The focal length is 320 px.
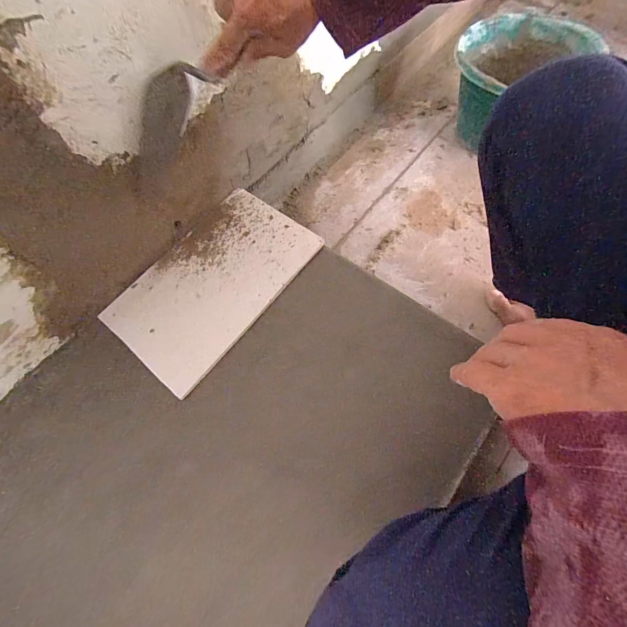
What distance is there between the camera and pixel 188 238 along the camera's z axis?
0.56 meters

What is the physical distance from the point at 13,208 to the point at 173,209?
7.90 inches

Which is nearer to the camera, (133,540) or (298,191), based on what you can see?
(133,540)

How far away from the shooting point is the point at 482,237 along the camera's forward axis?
66.6 centimetres

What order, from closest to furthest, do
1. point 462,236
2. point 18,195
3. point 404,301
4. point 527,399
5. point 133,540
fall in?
point 527,399 → point 18,195 → point 133,540 → point 404,301 → point 462,236

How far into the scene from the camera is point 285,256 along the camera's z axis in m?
0.55

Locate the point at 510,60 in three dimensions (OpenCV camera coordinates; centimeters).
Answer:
(42.5, -54.4, 69.7)

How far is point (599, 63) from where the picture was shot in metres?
0.28

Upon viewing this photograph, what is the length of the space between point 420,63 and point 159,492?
1.15m

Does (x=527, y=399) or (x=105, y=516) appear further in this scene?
(x=105, y=516)

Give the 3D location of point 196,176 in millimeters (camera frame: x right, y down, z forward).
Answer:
(-188, -220, 520)

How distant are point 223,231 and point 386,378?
0.37 meters

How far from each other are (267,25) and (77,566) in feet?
2.01

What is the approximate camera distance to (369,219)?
70.1 cm

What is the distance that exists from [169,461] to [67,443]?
0.506 feet

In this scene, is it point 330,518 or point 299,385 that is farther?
point 299,385

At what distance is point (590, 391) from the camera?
0.14 m

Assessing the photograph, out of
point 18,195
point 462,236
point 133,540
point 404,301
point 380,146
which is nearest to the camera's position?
point 18,195

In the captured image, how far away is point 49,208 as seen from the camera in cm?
37.8

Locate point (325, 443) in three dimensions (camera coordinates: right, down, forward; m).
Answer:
(0.016, 0.181, 0.453)

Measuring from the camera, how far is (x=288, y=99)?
1.915 ft

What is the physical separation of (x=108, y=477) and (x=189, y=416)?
124mm

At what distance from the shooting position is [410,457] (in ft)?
1.40
